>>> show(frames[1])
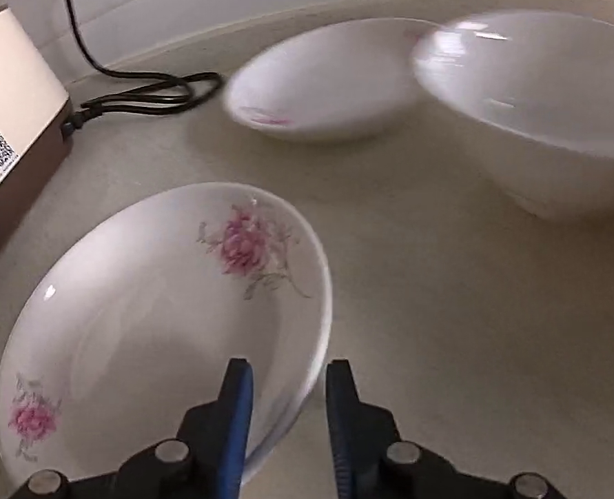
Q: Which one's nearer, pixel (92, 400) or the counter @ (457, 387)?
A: counter @ (457, 387)
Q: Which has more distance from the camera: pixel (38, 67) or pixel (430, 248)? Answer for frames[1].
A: pixel (38, 67)
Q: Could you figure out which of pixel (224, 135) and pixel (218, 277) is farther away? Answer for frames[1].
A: pixel (224, 135)
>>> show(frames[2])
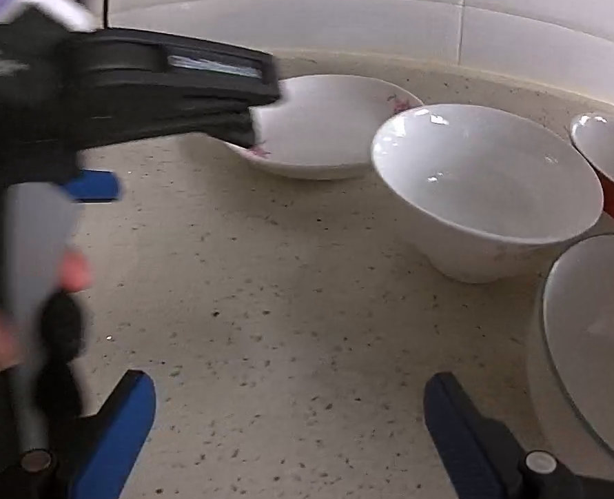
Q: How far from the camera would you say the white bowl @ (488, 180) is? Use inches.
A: 8.3
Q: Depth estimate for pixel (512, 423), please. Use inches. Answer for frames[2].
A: 5.8
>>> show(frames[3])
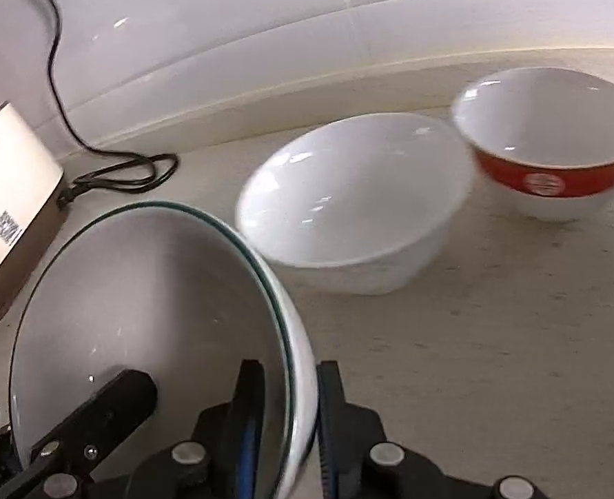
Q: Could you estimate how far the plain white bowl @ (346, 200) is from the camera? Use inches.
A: 9.2
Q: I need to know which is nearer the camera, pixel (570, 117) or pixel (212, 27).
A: pixel (570, 117)
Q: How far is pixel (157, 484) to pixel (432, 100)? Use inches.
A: 12.8
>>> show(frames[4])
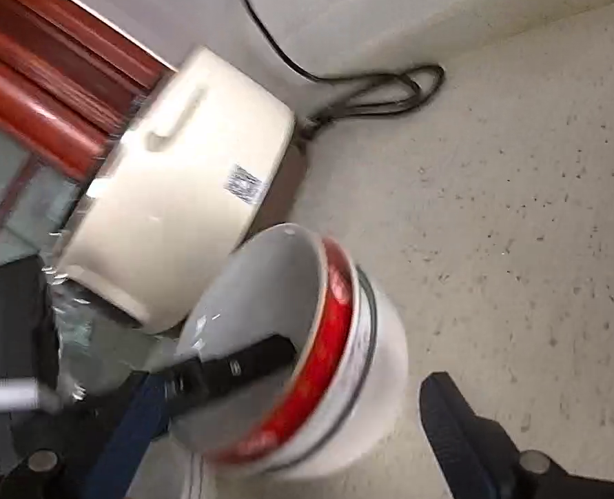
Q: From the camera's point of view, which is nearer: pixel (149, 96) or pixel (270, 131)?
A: pixel (149, 96)
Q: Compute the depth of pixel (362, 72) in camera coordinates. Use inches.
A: 15.9
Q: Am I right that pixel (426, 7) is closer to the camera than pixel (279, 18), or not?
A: Yes
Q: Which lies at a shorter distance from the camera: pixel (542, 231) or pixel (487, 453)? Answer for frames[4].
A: pixel (487, 453)
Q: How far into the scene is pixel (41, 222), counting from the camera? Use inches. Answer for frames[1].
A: 10.9
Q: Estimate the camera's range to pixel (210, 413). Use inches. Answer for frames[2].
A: 6.4
